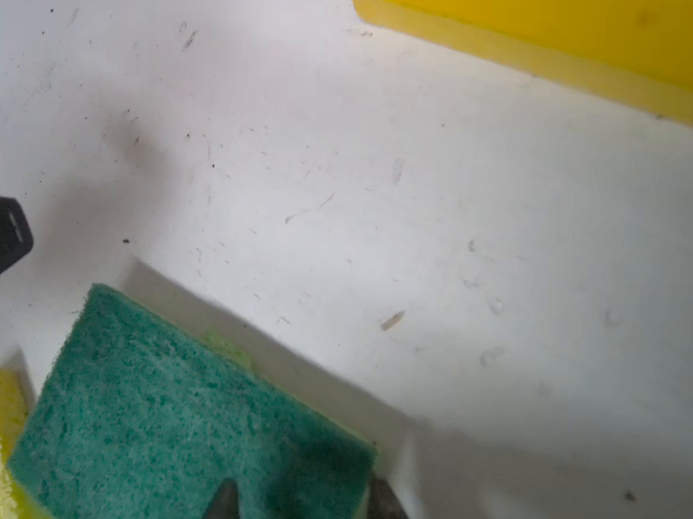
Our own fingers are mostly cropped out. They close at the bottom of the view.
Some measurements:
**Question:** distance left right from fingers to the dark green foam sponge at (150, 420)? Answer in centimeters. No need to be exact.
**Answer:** 5 centimeters to the left

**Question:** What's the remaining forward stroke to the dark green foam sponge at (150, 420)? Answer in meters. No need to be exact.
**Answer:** 0.03 meters

